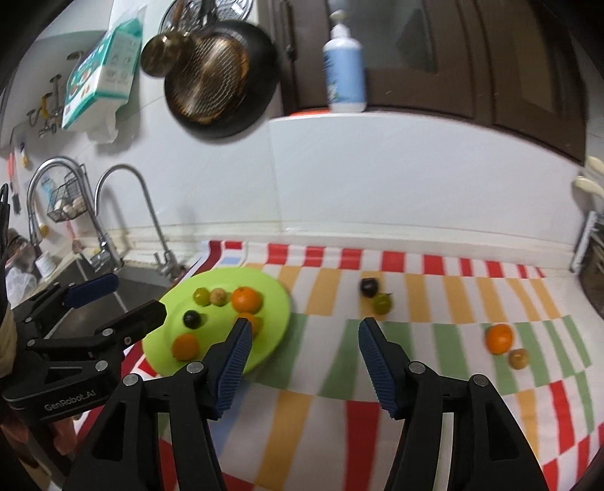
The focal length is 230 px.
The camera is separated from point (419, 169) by 318mm.
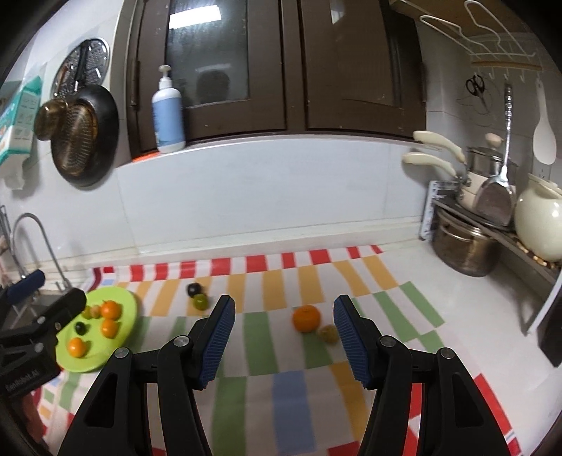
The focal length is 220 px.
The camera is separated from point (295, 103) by 399mm.
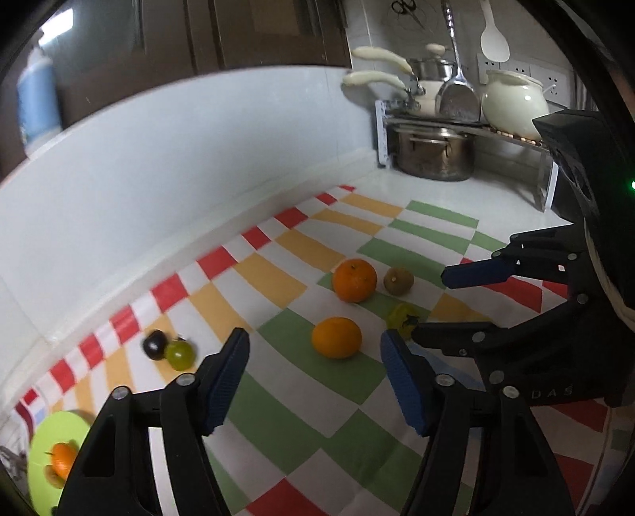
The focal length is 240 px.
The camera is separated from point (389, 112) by 451mm.
